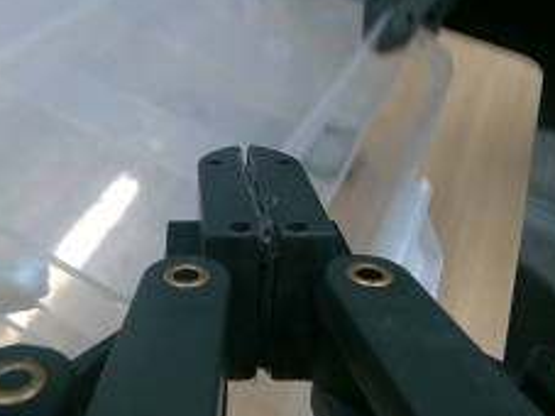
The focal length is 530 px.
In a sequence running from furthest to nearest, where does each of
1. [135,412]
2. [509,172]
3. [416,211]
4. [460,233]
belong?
[509,172] > [460,233] > [416,211] > [135,412]

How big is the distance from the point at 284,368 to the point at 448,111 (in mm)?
432

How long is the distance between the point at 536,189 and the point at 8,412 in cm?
157.2

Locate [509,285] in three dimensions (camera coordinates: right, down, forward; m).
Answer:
(0.147, 0.049, 0.365)

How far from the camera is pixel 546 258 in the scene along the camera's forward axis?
132.0 centimetres

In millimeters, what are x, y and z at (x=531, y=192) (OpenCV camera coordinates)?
(640, -42, 1451)

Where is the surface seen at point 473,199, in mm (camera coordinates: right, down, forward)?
(141, -7, 413)

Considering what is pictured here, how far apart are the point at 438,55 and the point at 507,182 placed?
0.147 m

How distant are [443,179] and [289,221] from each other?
0.354m

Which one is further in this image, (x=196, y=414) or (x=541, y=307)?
(x=541, y=307)

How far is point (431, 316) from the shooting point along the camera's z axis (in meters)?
0.071

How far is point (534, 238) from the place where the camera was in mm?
1349

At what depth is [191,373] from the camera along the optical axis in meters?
0.058

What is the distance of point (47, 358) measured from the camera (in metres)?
0.060

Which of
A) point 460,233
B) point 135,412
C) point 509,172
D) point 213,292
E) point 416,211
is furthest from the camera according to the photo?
point 509,172

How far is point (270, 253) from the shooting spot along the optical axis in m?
0.088

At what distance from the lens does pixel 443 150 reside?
44.6cm

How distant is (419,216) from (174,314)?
7.61 inches

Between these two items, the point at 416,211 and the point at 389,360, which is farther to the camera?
the point at 416,211

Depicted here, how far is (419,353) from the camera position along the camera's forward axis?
0.064m

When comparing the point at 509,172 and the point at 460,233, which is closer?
the point at 460,233

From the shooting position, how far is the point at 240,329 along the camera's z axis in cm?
8.7

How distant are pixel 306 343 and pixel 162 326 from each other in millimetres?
32
